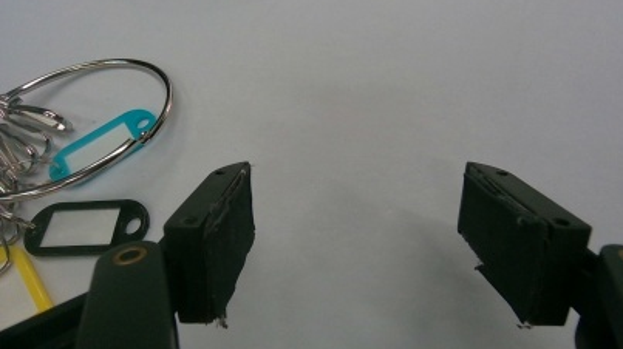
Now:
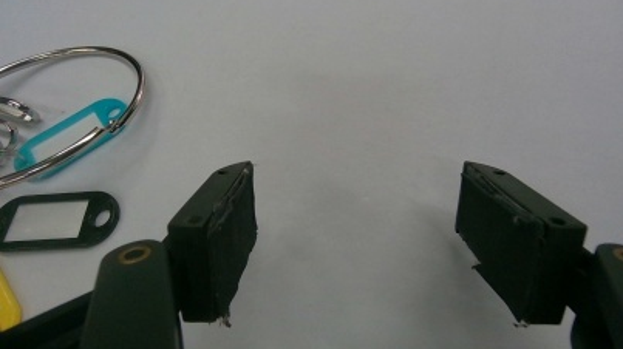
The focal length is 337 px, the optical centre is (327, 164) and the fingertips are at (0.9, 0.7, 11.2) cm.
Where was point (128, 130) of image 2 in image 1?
[157, 141]
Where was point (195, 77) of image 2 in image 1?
[221, 90]
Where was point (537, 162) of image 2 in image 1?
[544, 168]
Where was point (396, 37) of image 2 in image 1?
[413, 50]
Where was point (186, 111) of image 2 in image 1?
[212, 123]
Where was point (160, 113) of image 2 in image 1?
[187, 124]
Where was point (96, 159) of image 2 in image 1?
[127, 169]
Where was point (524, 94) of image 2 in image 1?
[534, 102]
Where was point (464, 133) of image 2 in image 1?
[473, 140]
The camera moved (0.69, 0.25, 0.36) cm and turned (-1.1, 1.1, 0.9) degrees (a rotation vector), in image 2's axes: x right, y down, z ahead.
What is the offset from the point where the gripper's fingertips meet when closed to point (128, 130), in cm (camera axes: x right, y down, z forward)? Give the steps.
In image 1: (157, 141)
Lens distortion: small
Corrected for the turn = (157, 141) rotated by (1.1, -1.1, -0.9) degrees = (148, 137)
Parallax in x = 148 − 128 = 20 px
Pixels from centre = 148 − 327 = -179 px
Depth = (focal length × move right − pixels from centre × move ahead) ÷ parallax = (337 × 0.69 − (-179) × 0.36) ÷ 20 = (232.53 − (-64.44)) ÷ 20 = 296.97 ÷ 20 = 14.8 cm
Right of the camera = (x − centre x) × depth ÷ focal length = (128 − 327) × 14.8 ÷ 337 = -8.7 cm
Down from the camera = (y − centre y) × depth ÷ focal length = (130 − 164) × 14.8 ÷ 337 = -1.5 cm
From the fingertips = (right, down, depth) − fingertips = (-8.7, -1.5, 14.8) − (0.9, 0.7, 11.2) = (-9.6, -2.2, 3.6) cm
Between the fingers? no
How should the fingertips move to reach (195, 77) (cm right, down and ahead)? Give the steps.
In image 1: (221, 90)
Lens distortion: small
Corrected for the turn = (221, 90) rotated by (1.1, -1.1, -0.9) degrees = (212, 84)
Parallax in x = 212 − 195 = 17 px
Pixels from centre = 212 − 327 = -115 px
Depth = (focal length × move right − pixels from centre × move ahead) ÷ parallax = (337 × 0.69 − (-115) × 0.36) ÷ 17 = (232.53 − (-41.4)) ÷ 17 = 273.93 ÷ 17 = 16.1 cm
Right of the camera = (x − centre x) × depth ÷ focal length = (195 − 327) × 16.1 ÷ 337 = -6.3 cm
Down from the camera = (y − centre y) × depth ÷ focal length = (77 − 164) × 16.1 ÷ 337 = -4.2 cm
From the fingertips = (right, down, depth) − fingertips = (-6.3, -4.2, 16.1) − (0.9, 0.7, 11.2) = (-7.2, -4.9, 4.9) cm
Between the fingers? no
